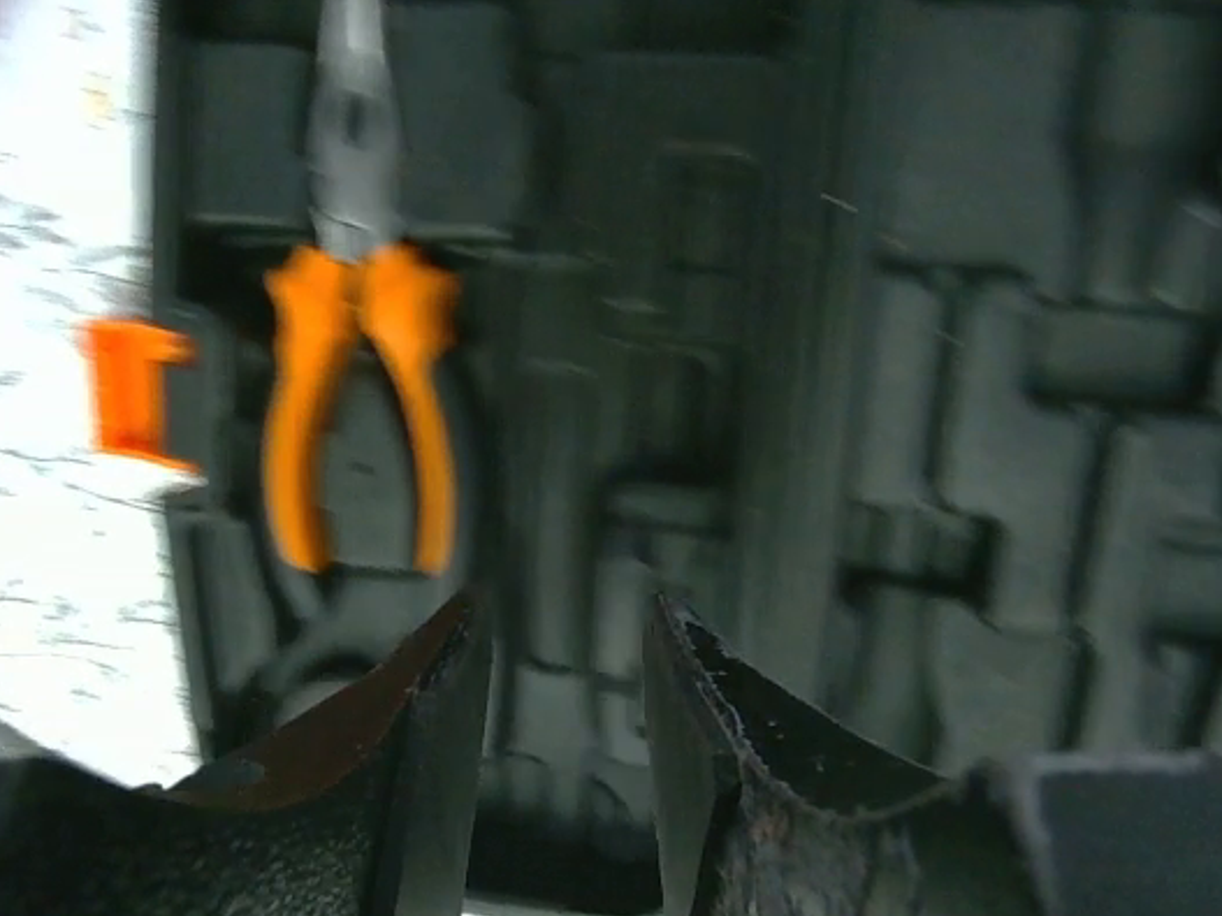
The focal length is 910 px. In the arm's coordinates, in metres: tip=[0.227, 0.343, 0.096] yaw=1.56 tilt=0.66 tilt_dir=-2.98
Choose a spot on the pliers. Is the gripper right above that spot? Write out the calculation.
Pliers: pixel (302, 395)
Going straight down, the gripper lands at: (609, 511)
Gap right in the picture ≈ -0.072 m
Gap up in the picture ≈ 0.028 m
Picture right, in the arm's axes = (cos(yaw), sin(yaw)) = (cos(1.56), sin(1.56)) = (0.011, 1.000)
Picture up, in the arm's axes = (-sin(yaw), cos(yaw)) = (-1.000, 0.011)
Move = gap right × picture right + gap up × picture up = -0.072 × (0.011, 1.000) + 0.028 × (-1.000, 0.011) = (-0.029, -0.072) m
New position = tip + move = (0.227, 0.343) + (-0.029, -0.072) = (0.198, 0.271) m
Length of the move = √((-0.029)² + (-0.072)²) = 0.078 m
Lined up (within 0.02 m)? 0.078 ≥ 0.02, so no
